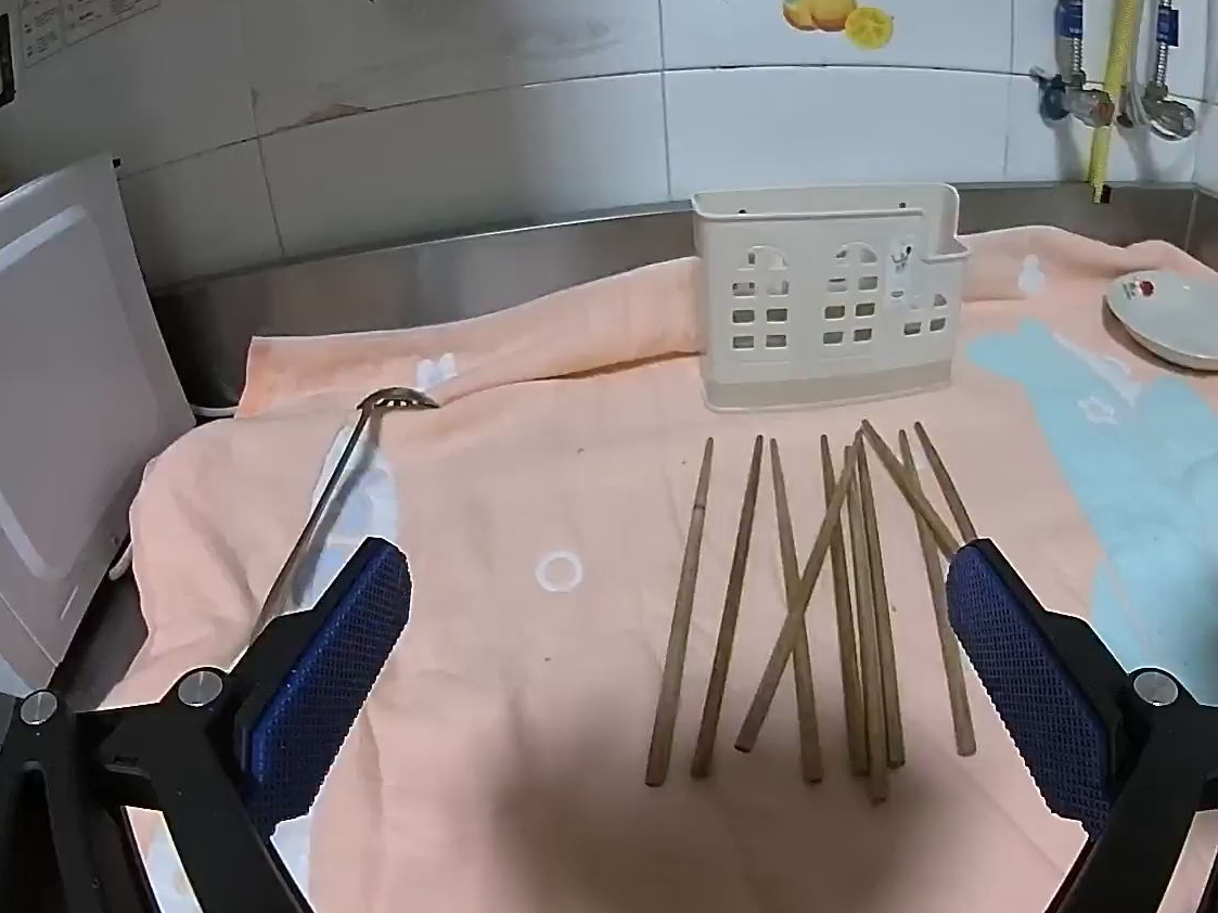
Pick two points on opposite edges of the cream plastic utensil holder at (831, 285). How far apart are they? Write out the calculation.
Physical span ≈ 15.4 cm
Opposite edges: (827, 186), (840, 402)
Span in pixels = sqrt((840 - 827)^2 + (402 - 186)^2) = 216 px
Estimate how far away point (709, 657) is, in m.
0.287
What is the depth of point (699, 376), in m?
0.511
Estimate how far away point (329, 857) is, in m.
0.185
